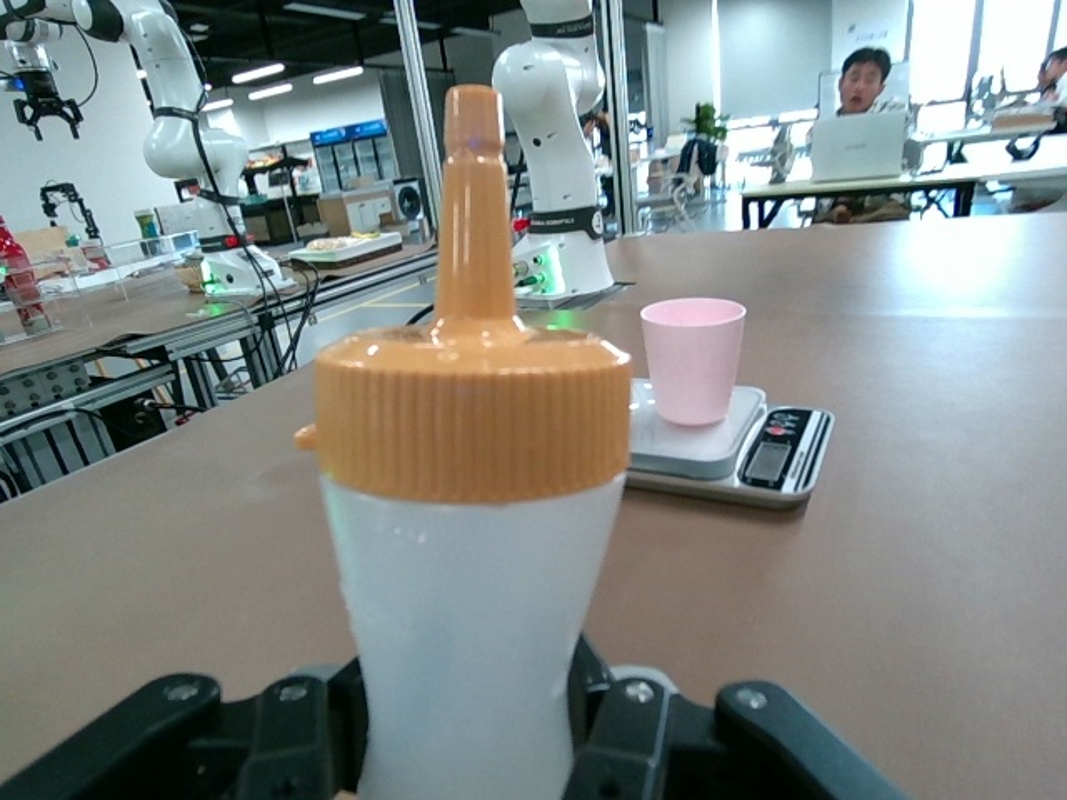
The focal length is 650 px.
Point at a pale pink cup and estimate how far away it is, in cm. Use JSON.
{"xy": [691, 332], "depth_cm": 44.8}
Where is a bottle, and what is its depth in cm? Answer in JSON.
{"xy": [469, 437], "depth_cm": 8.1}
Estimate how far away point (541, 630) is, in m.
0.096
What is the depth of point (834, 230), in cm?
144.7
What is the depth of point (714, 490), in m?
0.446
